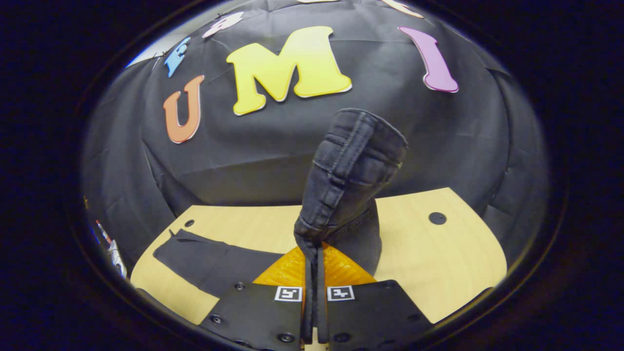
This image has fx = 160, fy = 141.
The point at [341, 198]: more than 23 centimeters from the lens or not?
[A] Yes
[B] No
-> B
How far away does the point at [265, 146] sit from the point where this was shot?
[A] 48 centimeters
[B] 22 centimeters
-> A
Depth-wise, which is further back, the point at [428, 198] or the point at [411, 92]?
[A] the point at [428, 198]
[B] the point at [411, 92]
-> A
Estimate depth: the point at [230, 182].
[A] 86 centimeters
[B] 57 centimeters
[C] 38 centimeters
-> B
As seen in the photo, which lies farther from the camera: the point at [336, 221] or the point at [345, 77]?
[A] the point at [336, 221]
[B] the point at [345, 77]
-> B
